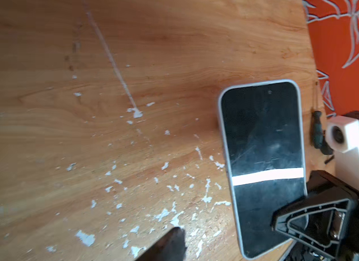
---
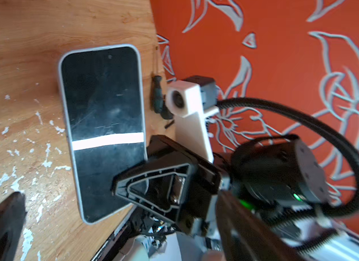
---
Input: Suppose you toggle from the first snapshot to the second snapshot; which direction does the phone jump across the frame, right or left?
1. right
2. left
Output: 2. left
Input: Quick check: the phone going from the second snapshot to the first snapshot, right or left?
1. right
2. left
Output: 1. right
